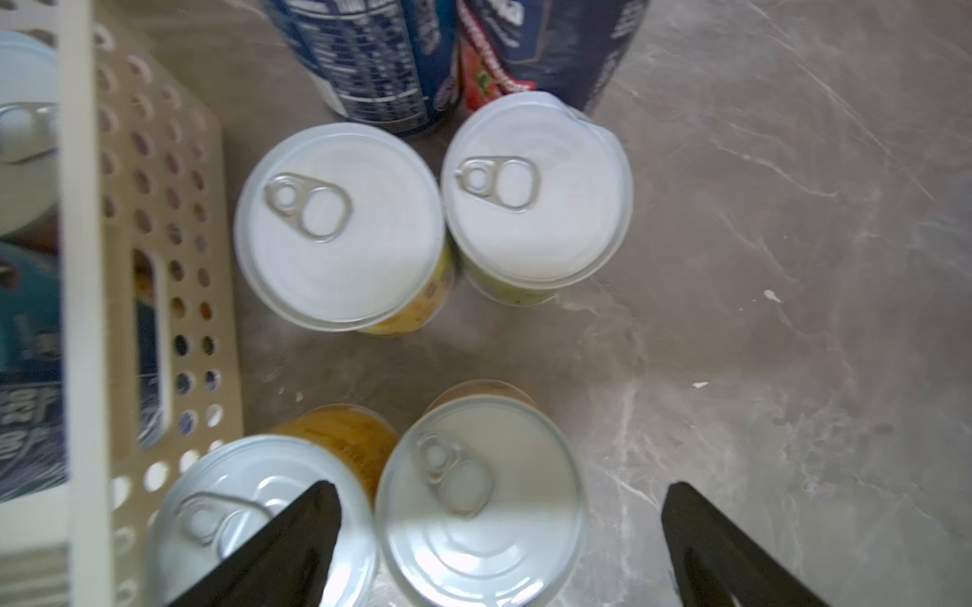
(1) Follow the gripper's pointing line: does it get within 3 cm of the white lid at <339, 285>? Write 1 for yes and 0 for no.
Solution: 0
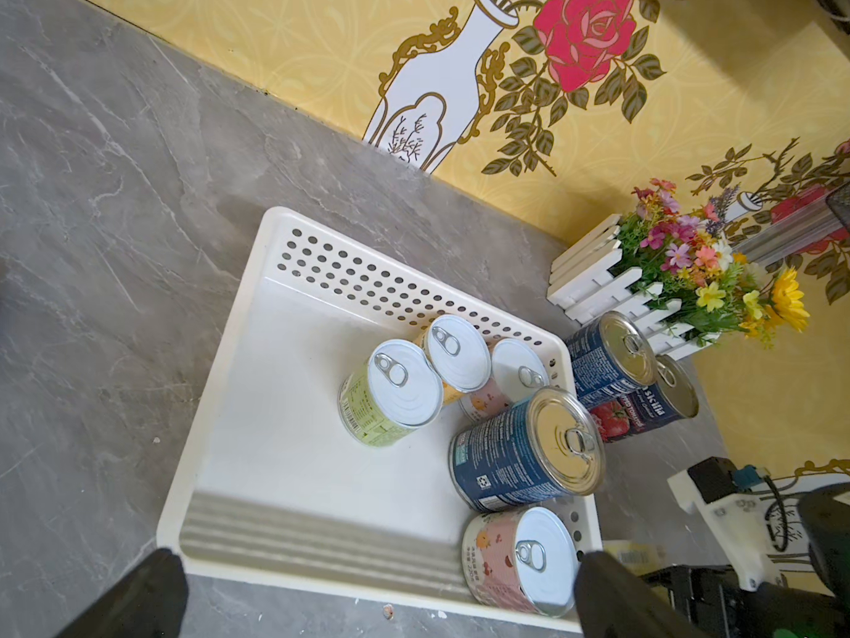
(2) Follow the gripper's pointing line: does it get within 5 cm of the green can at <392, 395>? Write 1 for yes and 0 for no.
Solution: 0
